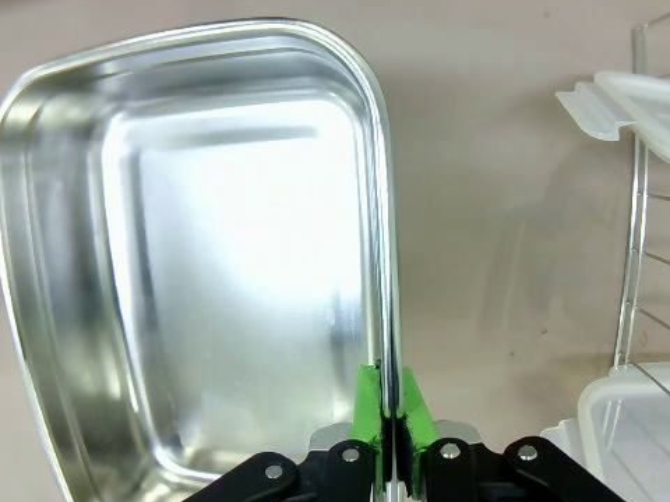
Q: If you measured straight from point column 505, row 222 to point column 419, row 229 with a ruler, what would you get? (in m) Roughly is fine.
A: ~0.06 metres.
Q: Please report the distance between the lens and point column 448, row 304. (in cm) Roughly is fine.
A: ~33 centimetres.
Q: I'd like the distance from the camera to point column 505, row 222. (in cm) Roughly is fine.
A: ~31 centimetres.
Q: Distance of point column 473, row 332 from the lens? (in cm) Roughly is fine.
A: ~33 centimetres.
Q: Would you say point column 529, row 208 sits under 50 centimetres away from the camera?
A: Yep.
